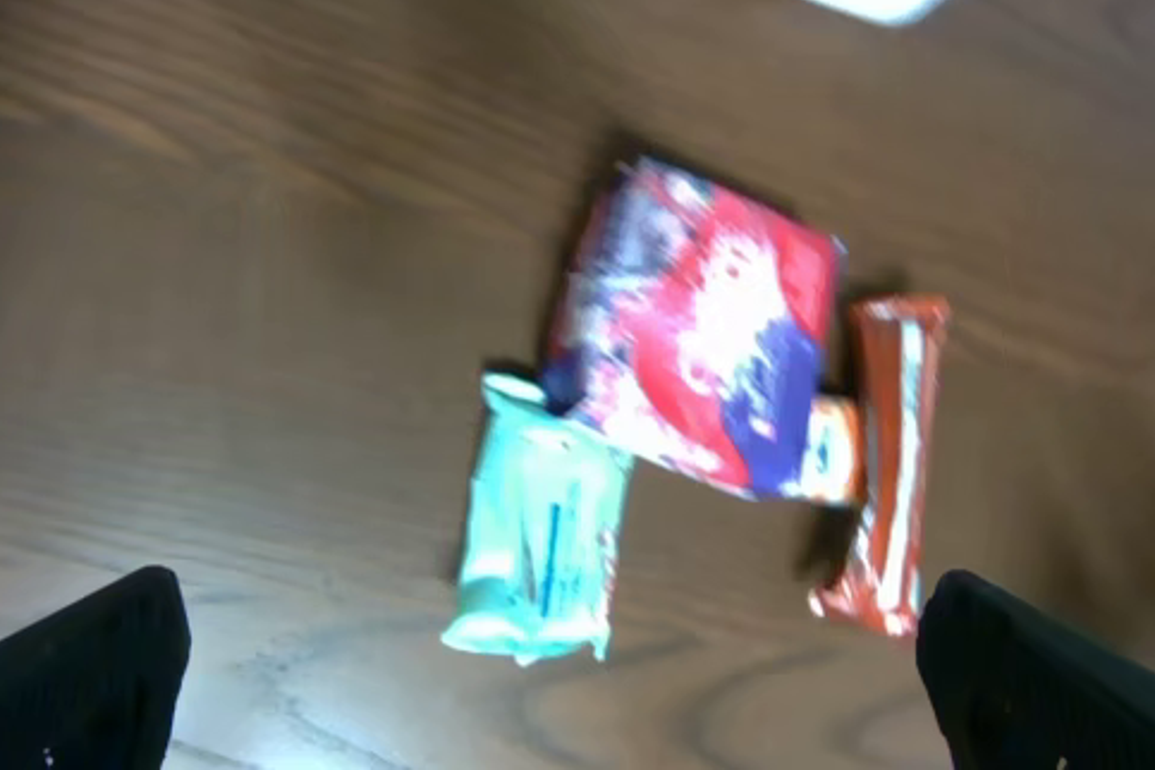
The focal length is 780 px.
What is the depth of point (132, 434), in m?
0.327
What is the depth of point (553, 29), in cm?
39.8
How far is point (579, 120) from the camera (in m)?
0.399
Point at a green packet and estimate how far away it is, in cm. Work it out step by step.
Pixel: (551, 474)
Opposite edges: (470, 512), (616, 535)
Apparent span = √((616 - 470)² + (535 - 512)²) = 148 px
Actual span ≈ 6.7 cm
Depth = focal length × actual span / apparent span = 780 × 6.7 / 148 = 35.3 cm
